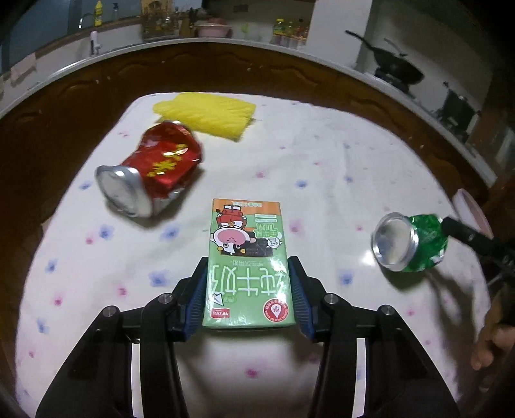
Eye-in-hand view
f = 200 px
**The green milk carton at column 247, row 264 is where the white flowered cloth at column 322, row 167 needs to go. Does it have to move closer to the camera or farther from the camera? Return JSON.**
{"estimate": "closer"}

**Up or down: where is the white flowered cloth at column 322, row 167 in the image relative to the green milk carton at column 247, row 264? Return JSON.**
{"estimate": "up"}

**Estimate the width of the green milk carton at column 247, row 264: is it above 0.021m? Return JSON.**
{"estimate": true}

